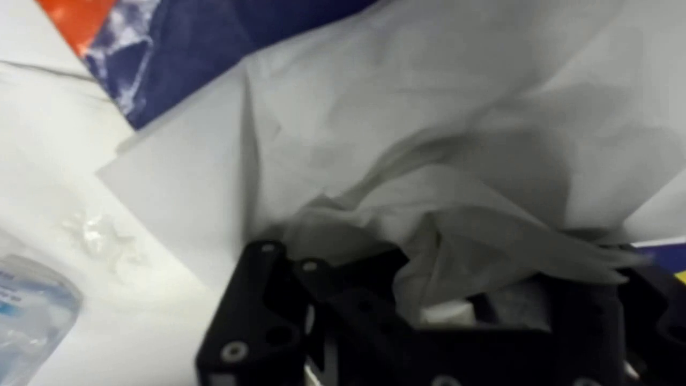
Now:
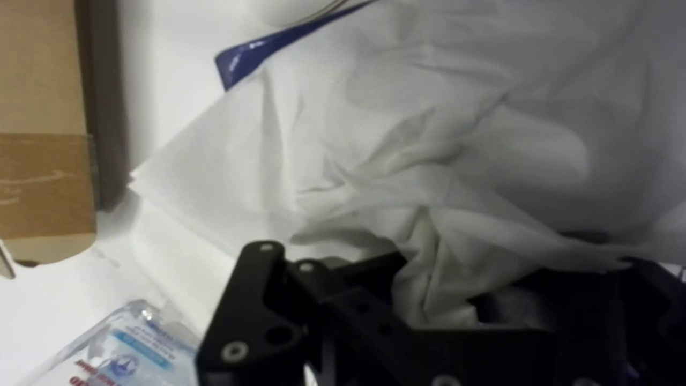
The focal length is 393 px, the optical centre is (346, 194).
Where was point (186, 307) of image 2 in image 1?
[34, 235]
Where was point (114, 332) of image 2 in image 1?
out of view
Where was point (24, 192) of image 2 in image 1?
out of view
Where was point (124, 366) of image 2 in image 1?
out of view
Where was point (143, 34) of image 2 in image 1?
out of view
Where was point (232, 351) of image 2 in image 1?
on the gripper
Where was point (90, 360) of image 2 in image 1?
out of view
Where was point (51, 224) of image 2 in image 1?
out of view
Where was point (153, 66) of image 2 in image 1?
out of view
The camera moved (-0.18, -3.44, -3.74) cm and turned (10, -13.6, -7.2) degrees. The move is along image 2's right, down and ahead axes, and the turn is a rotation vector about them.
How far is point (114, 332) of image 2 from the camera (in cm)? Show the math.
Match in image 1: out of view, so can't triangulate
Estimated depth ~ 23.4 cm
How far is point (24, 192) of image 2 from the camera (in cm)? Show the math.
Match in image 1: out of view, so can't triangulate
Estimated depth ~ 18.4 cm
